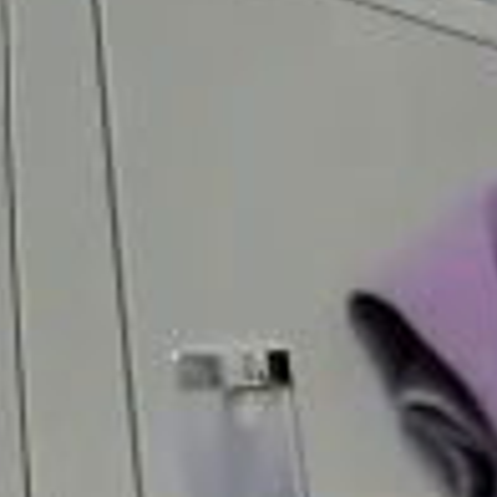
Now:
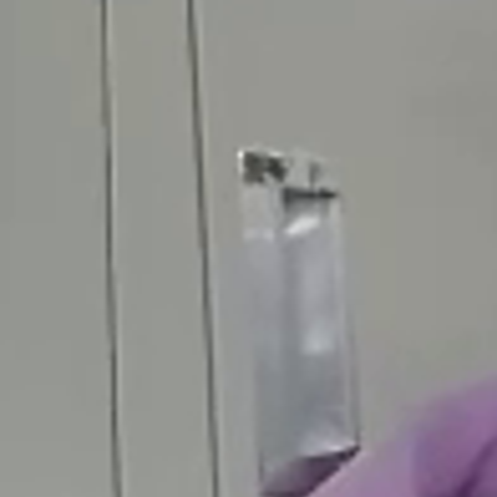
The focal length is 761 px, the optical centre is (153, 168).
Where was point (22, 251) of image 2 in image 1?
out of view
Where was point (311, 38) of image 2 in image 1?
[249, 197]
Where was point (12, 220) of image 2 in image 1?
out of view
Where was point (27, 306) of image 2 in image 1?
out of view
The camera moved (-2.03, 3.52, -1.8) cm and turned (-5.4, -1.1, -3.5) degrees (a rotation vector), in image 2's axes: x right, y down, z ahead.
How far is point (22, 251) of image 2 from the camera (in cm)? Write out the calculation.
Match in image 1: out of view, so can't triangulate
Depth ≈ 19.7 cm
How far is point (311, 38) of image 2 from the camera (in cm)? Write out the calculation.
Match in image 1: (249, 197)
Lens distortion: small
Without the rotation = (249, 197) rotated by (5.4, 1.1, 3.5) degrees = (264, 132)
Shift in y = 132 - 38 = 94 px
Pixels from centre = 132 - 168 = -36 px
Depth = (focal length * move down - pixels from centre * move ahead) / shift = (761 * 3.52 - (-36) * (-1.8)) / 94 = (2678.72 - 64.8) / 94 = 2613.92 / 94 = 27.8 cm
